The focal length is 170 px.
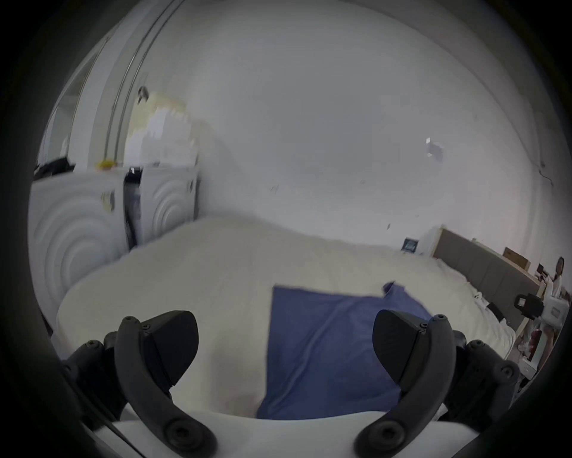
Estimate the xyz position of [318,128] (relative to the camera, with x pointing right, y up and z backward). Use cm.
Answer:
(24.1, 75.3, -109.7)

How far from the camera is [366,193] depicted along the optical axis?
1.209m

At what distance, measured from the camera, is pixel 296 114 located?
3.531 feet

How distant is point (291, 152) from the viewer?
116.5 cm

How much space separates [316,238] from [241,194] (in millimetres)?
666

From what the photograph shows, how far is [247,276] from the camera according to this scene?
0.588m

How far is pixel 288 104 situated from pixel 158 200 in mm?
1112

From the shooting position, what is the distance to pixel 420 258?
44.39 inches

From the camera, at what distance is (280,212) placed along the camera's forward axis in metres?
1.293

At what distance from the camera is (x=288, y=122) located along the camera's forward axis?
1.101 metres

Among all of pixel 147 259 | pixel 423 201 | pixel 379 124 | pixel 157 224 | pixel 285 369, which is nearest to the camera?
pixel 285 369

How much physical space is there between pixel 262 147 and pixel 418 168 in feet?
4.330

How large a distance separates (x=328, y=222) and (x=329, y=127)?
735 mm

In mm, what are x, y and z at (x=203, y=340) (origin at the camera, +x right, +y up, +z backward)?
(-193, -259, -308)

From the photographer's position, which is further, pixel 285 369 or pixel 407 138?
pixel 407 138

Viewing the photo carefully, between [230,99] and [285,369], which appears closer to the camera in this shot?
[285,369]

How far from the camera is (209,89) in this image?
1018mm

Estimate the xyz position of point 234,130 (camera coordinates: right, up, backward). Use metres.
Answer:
(-0.409, 0.775, -1.133)

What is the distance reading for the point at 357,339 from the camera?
37.9 cm

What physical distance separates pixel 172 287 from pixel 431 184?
6.241ft

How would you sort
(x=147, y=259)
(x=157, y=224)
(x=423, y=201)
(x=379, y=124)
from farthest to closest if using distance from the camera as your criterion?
1. (x=423, y=201)
2. (x=379, y=124)
3. (x=157, y=224)
4. (x=147, y=259)

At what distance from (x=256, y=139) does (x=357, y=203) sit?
91.6 cm

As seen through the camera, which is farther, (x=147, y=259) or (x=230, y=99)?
(x=230, y=99)
